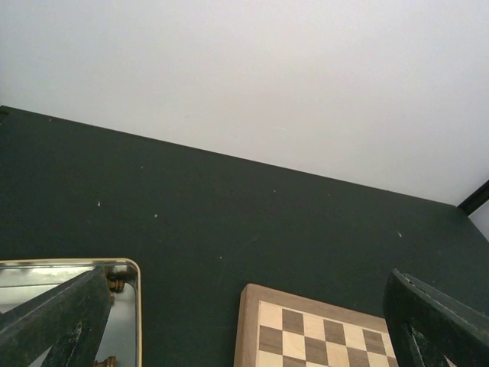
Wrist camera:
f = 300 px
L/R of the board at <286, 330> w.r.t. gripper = Right.
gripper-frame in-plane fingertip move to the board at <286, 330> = Right 48 mm, down 258 mm.
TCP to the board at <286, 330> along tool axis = 191 mm.
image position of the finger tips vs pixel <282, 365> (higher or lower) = Higher.
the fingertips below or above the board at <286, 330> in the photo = Above.
